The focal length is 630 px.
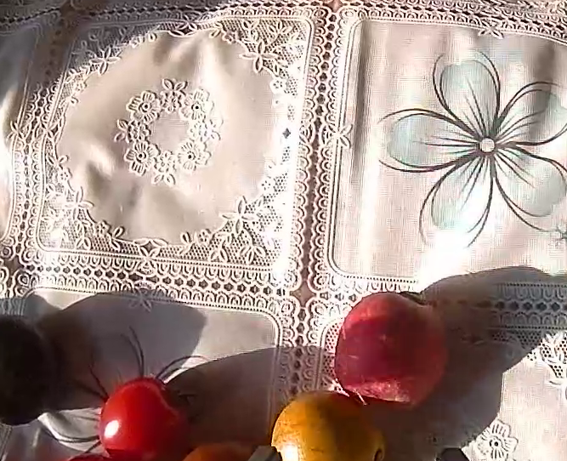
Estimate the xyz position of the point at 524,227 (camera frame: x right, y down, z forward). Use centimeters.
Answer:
(8.7, -0.2, 22.0)

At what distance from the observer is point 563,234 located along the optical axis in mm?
217

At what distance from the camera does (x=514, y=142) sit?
0.225m

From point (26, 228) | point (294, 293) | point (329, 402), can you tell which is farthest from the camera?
point (26, 228)

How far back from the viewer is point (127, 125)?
0.264 m

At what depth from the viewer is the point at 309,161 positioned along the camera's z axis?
0.802ft

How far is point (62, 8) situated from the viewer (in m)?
0.281

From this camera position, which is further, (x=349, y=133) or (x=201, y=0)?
(x=201, y=0)

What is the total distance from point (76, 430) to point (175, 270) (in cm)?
7.8

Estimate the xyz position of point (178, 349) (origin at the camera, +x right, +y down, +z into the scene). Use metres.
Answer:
(-0.042, 0.045, 0.244)

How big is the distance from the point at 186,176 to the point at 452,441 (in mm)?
146

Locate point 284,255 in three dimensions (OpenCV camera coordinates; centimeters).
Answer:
(0.0, 0.9, 24.2)

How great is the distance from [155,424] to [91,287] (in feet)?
0.216

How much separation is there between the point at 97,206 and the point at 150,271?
38 mm

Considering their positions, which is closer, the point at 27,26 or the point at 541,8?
the point at 541,8

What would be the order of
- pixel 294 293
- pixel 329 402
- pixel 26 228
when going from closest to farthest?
pixel 329 402
pixel 294 293
pixel 26 228

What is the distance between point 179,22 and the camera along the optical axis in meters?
0.272

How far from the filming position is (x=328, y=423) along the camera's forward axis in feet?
0.649

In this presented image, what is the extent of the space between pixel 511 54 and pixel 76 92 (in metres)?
0.186

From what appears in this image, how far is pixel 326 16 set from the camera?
258 mm

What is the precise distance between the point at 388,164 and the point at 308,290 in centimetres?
5.7

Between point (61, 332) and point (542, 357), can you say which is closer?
point (542, 357)

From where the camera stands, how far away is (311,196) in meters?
0.243
